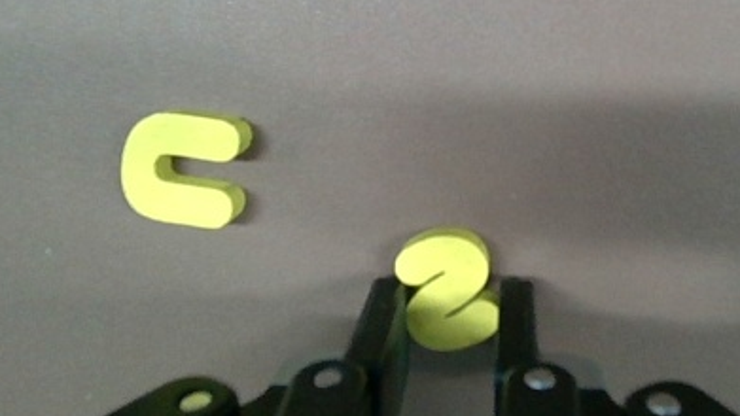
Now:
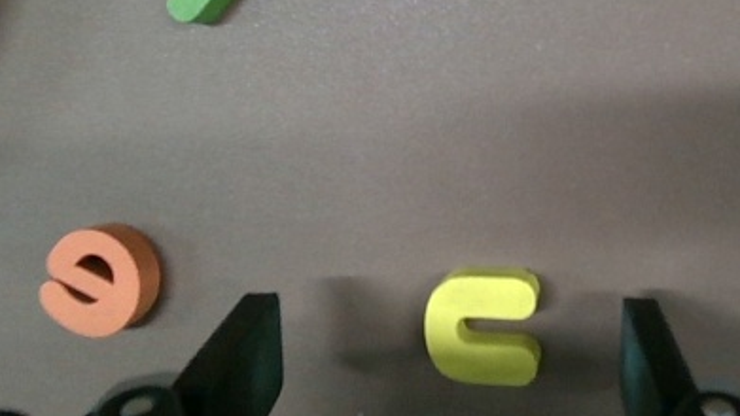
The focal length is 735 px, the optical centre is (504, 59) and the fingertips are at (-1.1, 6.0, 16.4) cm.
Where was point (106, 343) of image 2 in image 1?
out of view
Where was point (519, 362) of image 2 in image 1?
[216, 205]
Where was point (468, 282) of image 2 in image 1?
[174, 119]
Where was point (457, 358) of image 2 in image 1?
[150, 193]
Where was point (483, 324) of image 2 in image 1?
[185, 164]
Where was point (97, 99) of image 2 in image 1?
out of view
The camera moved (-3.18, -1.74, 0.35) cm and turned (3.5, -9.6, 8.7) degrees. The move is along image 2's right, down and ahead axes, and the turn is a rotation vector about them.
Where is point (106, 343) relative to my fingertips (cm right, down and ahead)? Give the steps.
Match in image 1: out of view, so can't triangulate
Depth by eye ≈ 17.9 cm
Right of the camera = (x − centre x) × depth ÷ focal length = (106 − 504) × 17.9 ÷ 735 = -9.7 cm
Down from the camera = (y − centre y) × depth ÷ focal length = (343 − 59) × 17.9 ÷ 735 = 6.9 cm
From the fingertips = (right, down, depth) − fingertips = (-9.7, 6.9, 17.9) − (-1.1, 6.0, 16.4) = (-8.6, 0.9, 1.5) cm
Would closing now pinch that exact spot? no
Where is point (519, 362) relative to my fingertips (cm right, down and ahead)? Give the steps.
Match in image 1: (216, 205)
Lens distortion: small
Corrected for the turn = (216, 205) rotated by (-3.5, 9.6, -8.7) degrees = (374, 276)
Disparity in x = 374 − 519 = -145 px
Pixels from centre = 374 − 504 = -130 px
Depth = (focal length × move right − pixels from centre × move ahead) ÷ disparity = (735 × (-3.18) − (-130) × 0.35) ÷ (-145) = (-2337.3 − (-45.5)) ÷ (-145) = -2291.8 ÷ (-145) = 15.8 cm
Right of the camera = (x − centre x) × depth ÷ focal length = (519 − 504) × 15.8 ÷ 735 = 0.3 cm
Down from the camera = (y − centre y) × depth ÷ focal length = (362 − 59) × 15.8 ÷ 735 = 6.5 cm
From the fingertips = (right, down, depth) − fingertips = (0.3, 6.5, 15.8) − (-1.1, 6.0, 16.4) = (1.4, 0.5, -0.6) cm
Would closing now pinch that exact spot? yes
